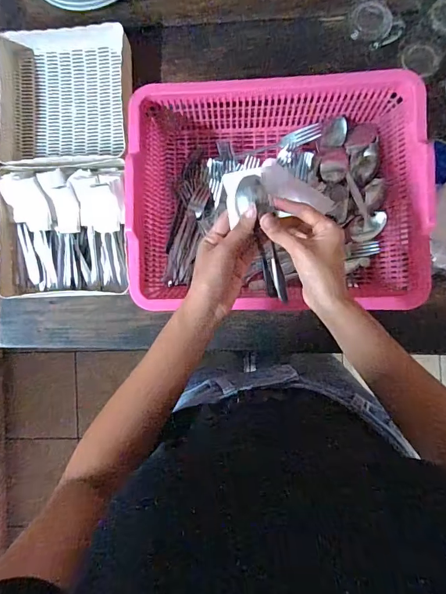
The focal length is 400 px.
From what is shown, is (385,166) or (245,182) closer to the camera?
(245,182)

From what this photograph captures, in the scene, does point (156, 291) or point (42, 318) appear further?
point (42, 318)

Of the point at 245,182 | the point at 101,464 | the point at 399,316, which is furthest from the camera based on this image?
the point at 399,316

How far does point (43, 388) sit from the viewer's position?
134.5cm

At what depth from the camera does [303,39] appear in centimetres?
63.7

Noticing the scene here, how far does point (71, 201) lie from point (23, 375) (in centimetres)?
90.8

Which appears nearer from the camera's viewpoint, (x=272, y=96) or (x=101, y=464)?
(x=101, y=464)

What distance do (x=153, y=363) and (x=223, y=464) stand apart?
0.12 m

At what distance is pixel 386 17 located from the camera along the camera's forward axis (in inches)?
22.32

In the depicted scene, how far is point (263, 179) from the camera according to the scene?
43.4 cm

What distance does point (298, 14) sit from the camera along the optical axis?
2.066ft

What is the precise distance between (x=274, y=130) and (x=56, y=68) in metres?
0.39

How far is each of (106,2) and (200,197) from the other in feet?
1.21

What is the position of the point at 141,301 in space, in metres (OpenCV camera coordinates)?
(-0.112, 0.005, 0.544)

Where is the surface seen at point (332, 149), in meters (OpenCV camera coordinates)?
(0.161, -0.220, 0.601)

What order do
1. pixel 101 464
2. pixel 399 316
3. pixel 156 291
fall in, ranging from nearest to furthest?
pixel 101 464 → pixel 156 291 → pixel 399 316

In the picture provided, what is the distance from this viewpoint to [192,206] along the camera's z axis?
61.0cm

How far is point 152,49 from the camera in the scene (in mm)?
644

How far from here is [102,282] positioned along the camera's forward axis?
64.5cm

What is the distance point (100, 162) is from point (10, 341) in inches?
13.39

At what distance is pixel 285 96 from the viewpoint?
59.8 cm

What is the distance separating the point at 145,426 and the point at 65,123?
530mm

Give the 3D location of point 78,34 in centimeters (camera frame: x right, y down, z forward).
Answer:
(-24.0, -43.4, 62.6)
